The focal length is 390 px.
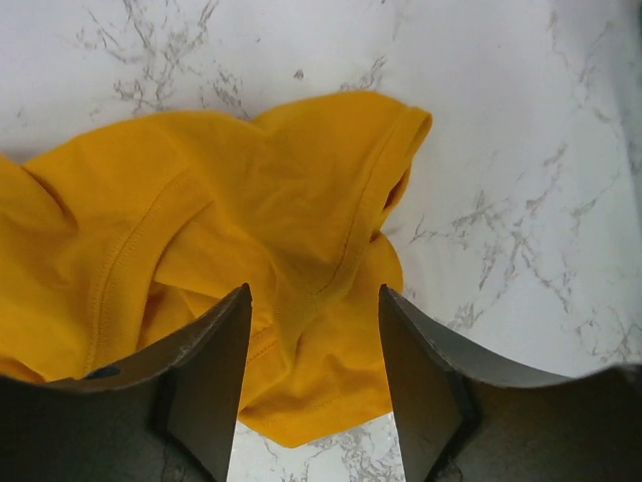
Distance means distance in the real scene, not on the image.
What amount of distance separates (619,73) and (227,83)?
0.213 m

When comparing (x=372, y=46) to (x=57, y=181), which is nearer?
(x=57, y=181)

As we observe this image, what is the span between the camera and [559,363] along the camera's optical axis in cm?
22.3

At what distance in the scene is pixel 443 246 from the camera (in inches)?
8.46

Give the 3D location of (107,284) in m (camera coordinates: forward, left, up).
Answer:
(0.176, 0.095, -0.019)

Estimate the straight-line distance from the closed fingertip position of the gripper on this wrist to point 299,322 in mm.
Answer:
23

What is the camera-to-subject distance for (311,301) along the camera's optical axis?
15.9 cm

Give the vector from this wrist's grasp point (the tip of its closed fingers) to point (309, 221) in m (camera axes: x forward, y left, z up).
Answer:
(0.009, 0.002, 0.029)

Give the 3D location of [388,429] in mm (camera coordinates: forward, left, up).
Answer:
(221, -39, -106)

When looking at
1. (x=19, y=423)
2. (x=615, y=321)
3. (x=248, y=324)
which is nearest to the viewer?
(x=19, y=423)

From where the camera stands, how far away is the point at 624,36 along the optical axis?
0.695 ft

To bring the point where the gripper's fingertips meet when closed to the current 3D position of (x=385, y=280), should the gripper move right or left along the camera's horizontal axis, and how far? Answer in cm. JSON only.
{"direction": "right", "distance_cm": 3.2}

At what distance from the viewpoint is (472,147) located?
0.696ft

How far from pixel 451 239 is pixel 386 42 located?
11.1 cm

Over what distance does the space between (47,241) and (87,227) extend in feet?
0.058

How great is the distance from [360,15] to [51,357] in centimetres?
22.0

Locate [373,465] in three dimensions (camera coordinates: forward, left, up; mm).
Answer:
(221, -31, -127)

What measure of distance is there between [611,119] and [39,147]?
12.13 inches

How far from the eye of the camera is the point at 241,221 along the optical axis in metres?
0.149

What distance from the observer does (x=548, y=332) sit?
0.221 m

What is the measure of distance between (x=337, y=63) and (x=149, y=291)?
5.93 inches

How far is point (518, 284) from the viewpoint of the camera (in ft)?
0.716

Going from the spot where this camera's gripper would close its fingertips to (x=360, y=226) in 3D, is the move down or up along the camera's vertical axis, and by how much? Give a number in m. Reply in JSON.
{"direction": "up", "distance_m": 0.027}

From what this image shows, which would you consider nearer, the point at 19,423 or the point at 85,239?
the point at 19,423

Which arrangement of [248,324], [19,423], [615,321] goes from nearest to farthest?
[19,423]
[248,324]
[615,321]

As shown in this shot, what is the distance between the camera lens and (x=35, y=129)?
0.660ft

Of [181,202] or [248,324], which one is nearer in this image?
[248,324]
